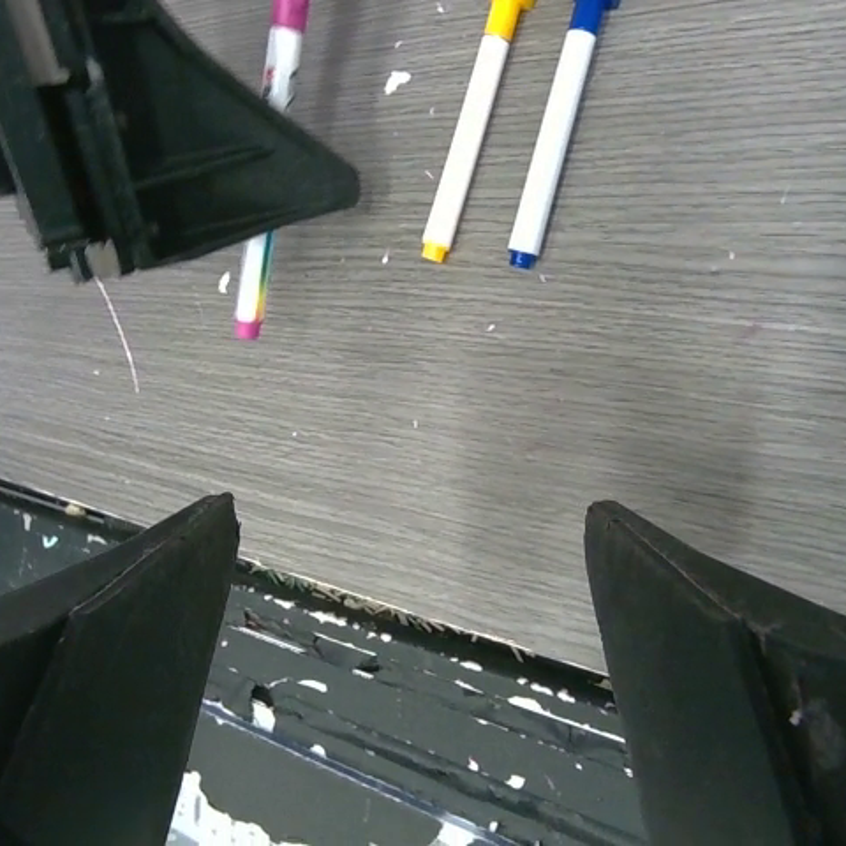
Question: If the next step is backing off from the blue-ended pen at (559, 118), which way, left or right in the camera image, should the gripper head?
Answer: Left.

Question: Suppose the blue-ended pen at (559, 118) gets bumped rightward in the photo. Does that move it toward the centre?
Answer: No.

